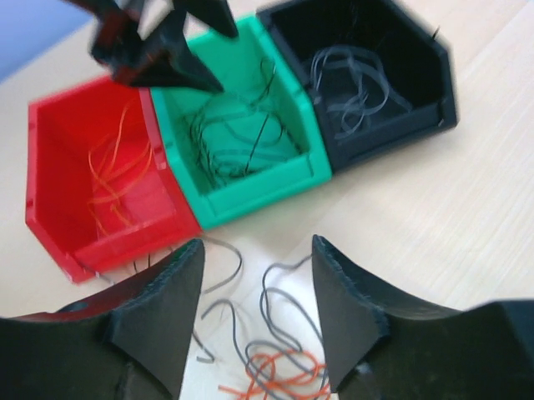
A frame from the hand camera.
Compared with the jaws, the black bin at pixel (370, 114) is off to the right.
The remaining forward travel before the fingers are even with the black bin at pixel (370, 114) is 20.2 cm.
